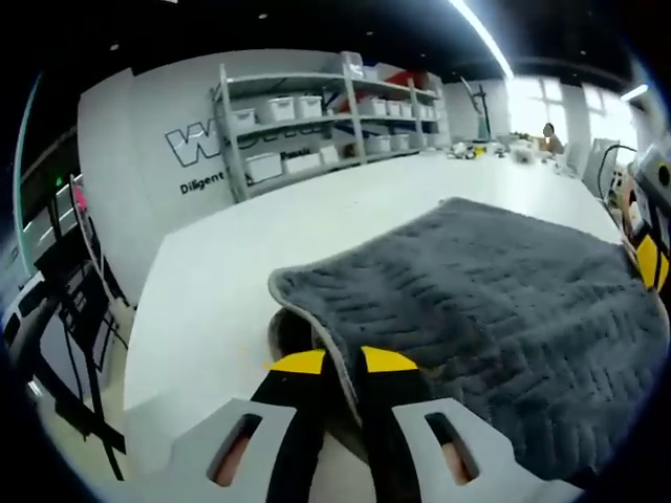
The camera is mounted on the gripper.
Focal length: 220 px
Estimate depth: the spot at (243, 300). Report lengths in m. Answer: Roughly 0.22 meters.
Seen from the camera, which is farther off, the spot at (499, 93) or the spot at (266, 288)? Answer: The spot at (499, 93).
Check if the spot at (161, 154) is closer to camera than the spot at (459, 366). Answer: No.
